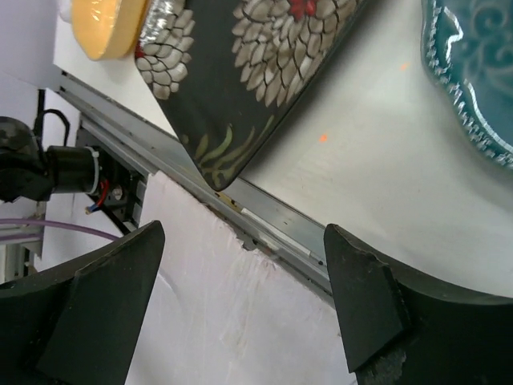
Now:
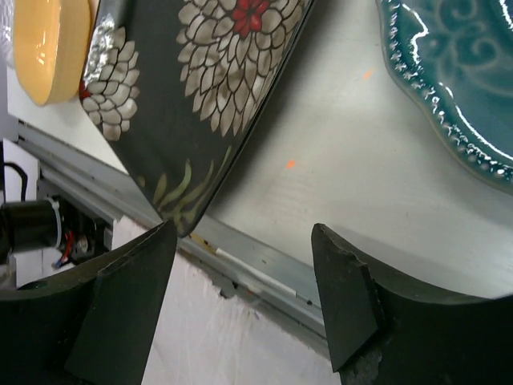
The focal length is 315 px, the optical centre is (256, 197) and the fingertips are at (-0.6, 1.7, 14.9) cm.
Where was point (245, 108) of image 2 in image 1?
[291, 83]
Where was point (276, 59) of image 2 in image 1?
[326, 43]
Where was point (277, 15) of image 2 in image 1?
[332, 4]
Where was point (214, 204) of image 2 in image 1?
[249, 166]
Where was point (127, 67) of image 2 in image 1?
[181, 34]
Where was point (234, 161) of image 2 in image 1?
[274, 130]
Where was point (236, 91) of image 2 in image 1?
[284, 67]
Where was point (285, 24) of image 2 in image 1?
[339, 13]
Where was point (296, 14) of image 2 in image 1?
[350, 5]
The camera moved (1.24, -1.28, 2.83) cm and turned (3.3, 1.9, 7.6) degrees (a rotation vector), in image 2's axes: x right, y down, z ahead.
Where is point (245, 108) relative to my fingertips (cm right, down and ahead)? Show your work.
In image 1: (291, 83)
Lens distortion: small
Corrected for the turn = (291, 83) rotated by (-3.3, -1.9, -7.6) degrees = (266, 100)
Disparity in x = 266 - 245 = 21 px
Pixels from centre = 266 - 256 = 10 px
Depth = (focal length * move right - pixels from centre * move ahead) / disparity = (315 * 1.24 - 10 * 2.83) / 21 = (390.6 - 28.3) / 21 = 362.3 / 21 = 17.3 cm
Right of the camera = (x - centre x) * depth / focal length = (245 - 256) * 17.3 / 315 = -0.6 cm
Down from the camera = (y - centre y) * depth / focal length = (108 - 197) * 17.3 / 315 = -4.9 cm
Offset = (right, down, depth) - fingertips = (-0.6, -4.9, 17.3) - (-0.6, 1.7, 14.9) = (0.0, -6.6, 2.4) cm
Between the fingers? no
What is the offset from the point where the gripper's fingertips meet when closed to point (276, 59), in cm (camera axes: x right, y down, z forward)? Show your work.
In image 1: (326, 43)
Lens distortion: small
Corrected for the turn = (326, 43) rotated by (-3.3, -1.9, -7.6) degrees = (294, 59)
Disparity in x = 294 - 276 = 18 px
Pixels from centre = 294 - 256 = 38 px
Depth = (focal length * move right - pixels from centre * move ahead) / disparity = (315 * 1.24 - 38 * 2.83) / 18 = (390.6 - 107.54) / 18 = 283.06 / 18 = 15.7 cm
Right of the camera = (x - centre x) * depth / focal length = (276 - 256) * 15.7 / 315 = 1.0 cm
Down from the camera = (y - centre y) * depth / focal length = (59 - 197) * 15.7 / 315 = -6.9 cm
Offset = (right, down, depth) - fingertips = (1.0, -6.9, 15.7) - (-0.6, 1.7, 14.9) = (1.6, -8.6, 0.8) cm
Between the fingers? no
